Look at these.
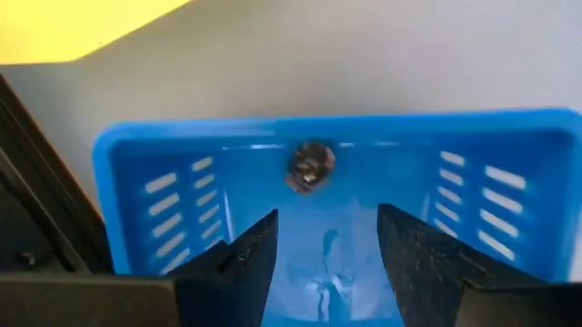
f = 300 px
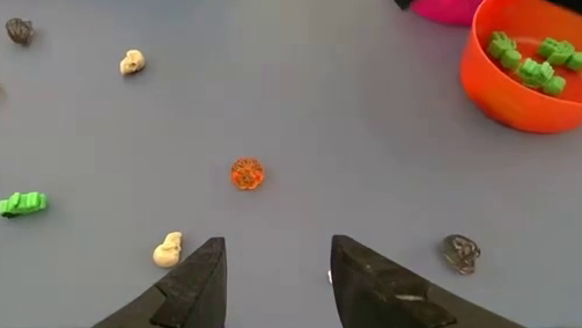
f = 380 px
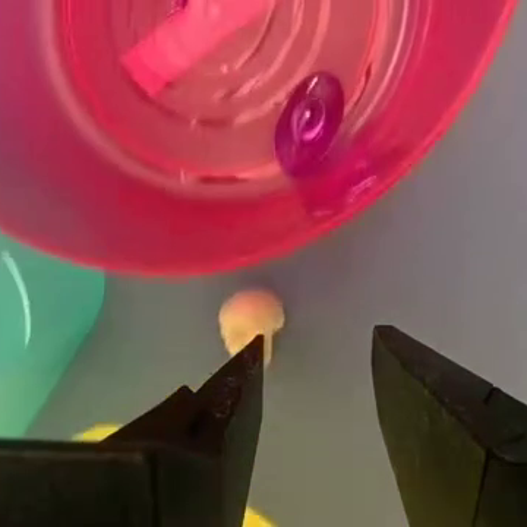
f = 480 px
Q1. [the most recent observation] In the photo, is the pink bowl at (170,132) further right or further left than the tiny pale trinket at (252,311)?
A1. left

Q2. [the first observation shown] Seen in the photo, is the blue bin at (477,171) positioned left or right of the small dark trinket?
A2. right

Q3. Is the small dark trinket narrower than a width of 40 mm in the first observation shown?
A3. Yes.

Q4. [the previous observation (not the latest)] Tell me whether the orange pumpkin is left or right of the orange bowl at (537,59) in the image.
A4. left

